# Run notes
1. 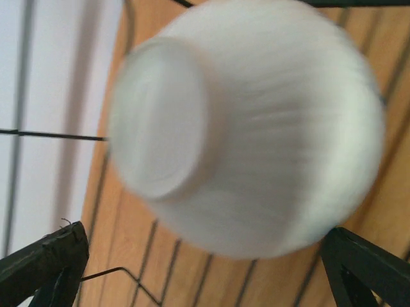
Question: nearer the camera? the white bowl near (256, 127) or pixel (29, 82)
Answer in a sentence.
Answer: The white bowl near (256, 127) is the nearer one.

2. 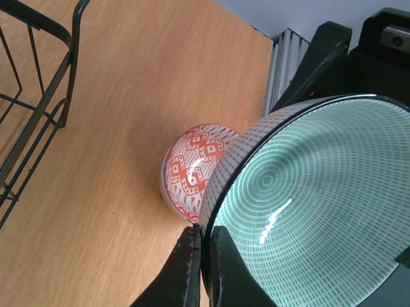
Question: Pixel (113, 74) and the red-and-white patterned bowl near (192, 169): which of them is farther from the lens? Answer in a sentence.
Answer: The farther one is pixel (113, 74).

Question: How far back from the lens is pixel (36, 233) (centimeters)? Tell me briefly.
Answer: About 26.5 cm from the camera.

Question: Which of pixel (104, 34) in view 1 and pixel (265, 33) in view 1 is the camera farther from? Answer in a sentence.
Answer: The farther one is pixel (104, 34) in view 1.

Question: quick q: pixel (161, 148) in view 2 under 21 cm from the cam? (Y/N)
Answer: N

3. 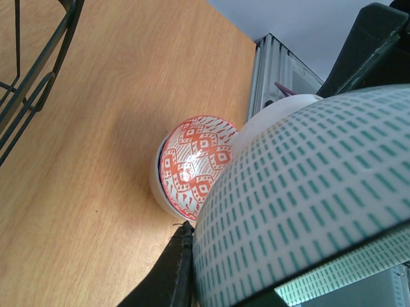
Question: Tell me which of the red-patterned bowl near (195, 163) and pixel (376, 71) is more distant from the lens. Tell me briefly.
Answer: Looks like the red-patterned bowl near (195, 163).

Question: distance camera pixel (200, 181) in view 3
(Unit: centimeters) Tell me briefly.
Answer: About 31.8 cm.

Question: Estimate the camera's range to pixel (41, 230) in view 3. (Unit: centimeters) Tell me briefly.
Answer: Estimated at 23.7 cm.

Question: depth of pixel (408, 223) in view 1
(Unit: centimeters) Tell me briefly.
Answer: About 10.6 cm from the camera.

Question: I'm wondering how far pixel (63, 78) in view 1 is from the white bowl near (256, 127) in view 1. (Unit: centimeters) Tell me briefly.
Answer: Estimated: 26.1 cm.

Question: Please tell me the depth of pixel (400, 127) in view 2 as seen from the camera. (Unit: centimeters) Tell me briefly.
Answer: Close to 10.8 cm.

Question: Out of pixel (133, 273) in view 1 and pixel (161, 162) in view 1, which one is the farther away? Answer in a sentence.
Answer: Pixel (133, 273) in view 1 is more distant.

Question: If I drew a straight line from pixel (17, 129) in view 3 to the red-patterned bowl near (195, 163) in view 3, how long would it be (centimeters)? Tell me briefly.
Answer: Best guess: 19.4 cm.

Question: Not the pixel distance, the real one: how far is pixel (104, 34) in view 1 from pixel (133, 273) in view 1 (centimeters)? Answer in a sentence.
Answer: They're about 25.7 cm apart.

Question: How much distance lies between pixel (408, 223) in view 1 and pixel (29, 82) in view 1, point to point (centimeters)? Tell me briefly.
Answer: Straight line: 31.2 cm.

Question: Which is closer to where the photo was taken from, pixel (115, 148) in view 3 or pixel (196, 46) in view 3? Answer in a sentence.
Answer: Pixel (115, 148) in view 3 is closer to the camera.

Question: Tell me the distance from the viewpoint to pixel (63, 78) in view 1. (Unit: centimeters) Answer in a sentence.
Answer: Its depth is about 26.6 cm.

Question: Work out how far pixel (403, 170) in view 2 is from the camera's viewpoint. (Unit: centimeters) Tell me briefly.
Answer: Maybe 11.8 cm.

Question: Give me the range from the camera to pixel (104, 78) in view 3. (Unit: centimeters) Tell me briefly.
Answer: 32.2 cm.

